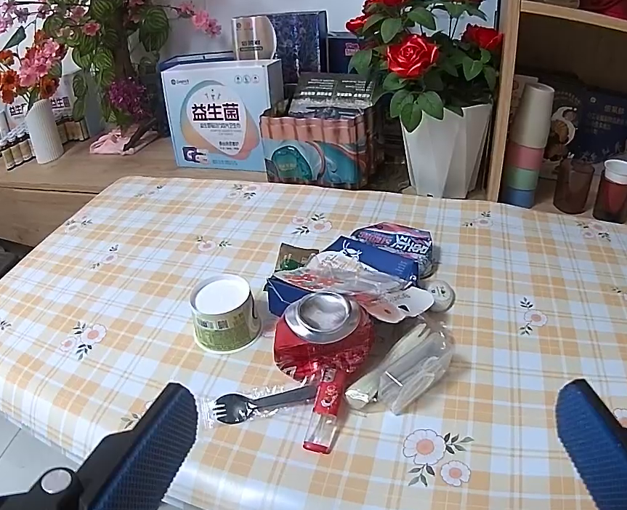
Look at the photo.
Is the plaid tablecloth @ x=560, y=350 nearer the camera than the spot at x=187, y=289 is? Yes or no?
yes
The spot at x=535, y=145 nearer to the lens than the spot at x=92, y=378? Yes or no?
no
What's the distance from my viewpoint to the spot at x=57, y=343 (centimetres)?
around 52.1 centimeters
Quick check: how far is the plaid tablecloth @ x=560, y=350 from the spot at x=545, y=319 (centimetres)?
around 5.4 centimeters
